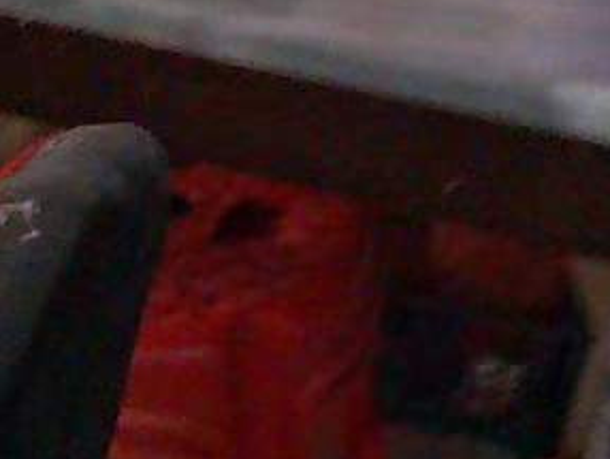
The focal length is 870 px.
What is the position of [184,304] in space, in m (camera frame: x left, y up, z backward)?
(0.073, -0.045, -0.546)

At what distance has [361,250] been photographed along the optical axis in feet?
1.992

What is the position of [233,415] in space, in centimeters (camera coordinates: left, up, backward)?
(4.6, -11.9, -58.3)

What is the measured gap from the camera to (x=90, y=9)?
33.7 centimetres

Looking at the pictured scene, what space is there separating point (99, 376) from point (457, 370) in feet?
3.095

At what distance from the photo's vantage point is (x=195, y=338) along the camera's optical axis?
546 mm

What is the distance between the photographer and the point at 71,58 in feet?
1.190

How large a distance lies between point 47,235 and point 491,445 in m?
0.986

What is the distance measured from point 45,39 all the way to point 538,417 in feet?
2.598

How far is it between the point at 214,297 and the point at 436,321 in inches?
18.17

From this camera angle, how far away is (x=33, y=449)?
6.6 centimetres

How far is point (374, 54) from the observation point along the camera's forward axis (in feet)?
1.043

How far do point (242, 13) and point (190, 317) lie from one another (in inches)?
9.92

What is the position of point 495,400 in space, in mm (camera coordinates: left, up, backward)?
(-218, -192, -1002)

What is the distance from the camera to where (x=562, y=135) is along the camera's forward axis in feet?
1.028

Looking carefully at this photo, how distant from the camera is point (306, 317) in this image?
0.563 metres

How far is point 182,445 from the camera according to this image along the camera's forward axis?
595 mm

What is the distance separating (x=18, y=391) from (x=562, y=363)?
0.939 metres
